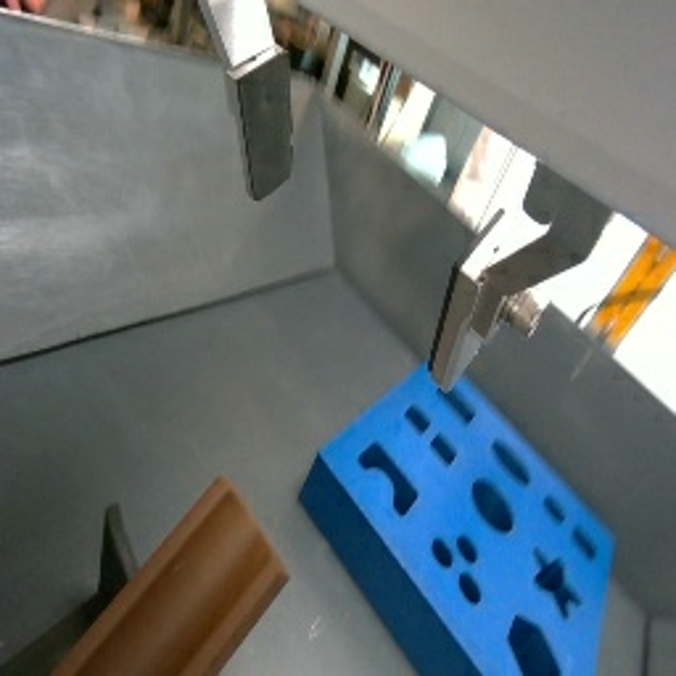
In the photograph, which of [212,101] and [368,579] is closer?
[368,579]

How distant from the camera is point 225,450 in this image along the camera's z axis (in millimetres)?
357

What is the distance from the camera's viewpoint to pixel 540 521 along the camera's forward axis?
387 millimetres

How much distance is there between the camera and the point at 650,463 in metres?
0.435

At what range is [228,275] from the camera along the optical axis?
476 mm

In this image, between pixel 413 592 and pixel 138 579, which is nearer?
pixel 138 579

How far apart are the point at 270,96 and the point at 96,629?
18.3 centimetres

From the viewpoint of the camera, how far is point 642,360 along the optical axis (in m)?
0.524

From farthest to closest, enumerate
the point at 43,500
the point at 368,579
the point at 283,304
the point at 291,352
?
the point at 283,304, the point at 291,352, the point at 368,579, the point at 43,500

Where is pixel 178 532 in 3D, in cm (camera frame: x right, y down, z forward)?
(-7.1, 6.9, 19.2)

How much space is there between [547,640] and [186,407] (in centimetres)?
32.4

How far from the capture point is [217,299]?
467 millimetres

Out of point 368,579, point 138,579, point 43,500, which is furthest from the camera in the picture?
point 368,579

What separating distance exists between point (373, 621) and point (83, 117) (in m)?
0.413

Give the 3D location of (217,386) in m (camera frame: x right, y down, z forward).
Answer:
(-0.108, 0.036, 0.397)

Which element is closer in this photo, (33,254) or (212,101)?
(33,254)

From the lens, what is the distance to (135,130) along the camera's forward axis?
0.408m

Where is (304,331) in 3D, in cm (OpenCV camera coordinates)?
(-3.1, -0.6, 50.4)

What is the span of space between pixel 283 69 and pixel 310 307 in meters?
0.405

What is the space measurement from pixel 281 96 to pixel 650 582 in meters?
0.533

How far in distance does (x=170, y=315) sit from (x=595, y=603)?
0.444m

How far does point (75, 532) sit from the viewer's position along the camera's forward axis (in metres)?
0.272

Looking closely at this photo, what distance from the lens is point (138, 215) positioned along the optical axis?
15.86 inches
